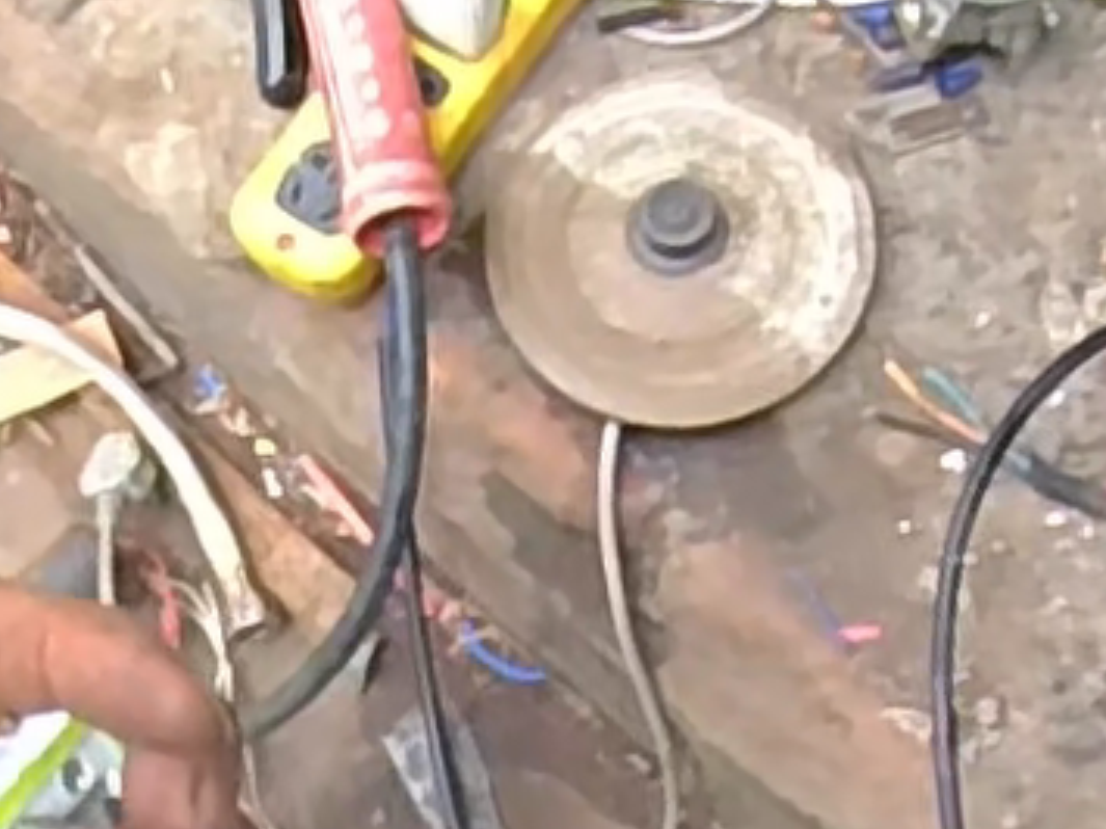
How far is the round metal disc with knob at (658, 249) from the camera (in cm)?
72.5
